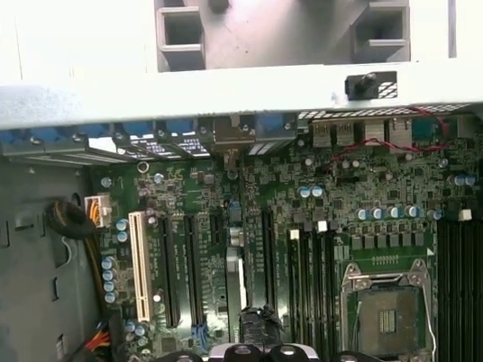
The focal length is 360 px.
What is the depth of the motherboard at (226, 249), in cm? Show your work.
True size ~ 27.4 cm
Endpoints: (102, 255), (437, 241)
Size in the image = sqrt((437 - 102)**2 + (255 - 241)**2) = 335 px
Distance = focal length * true size / size in the image = 360 * 27.4 / 335 = 29.4 cm
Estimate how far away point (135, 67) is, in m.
0.29
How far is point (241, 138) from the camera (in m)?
0.17
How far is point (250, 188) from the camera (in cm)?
28.3
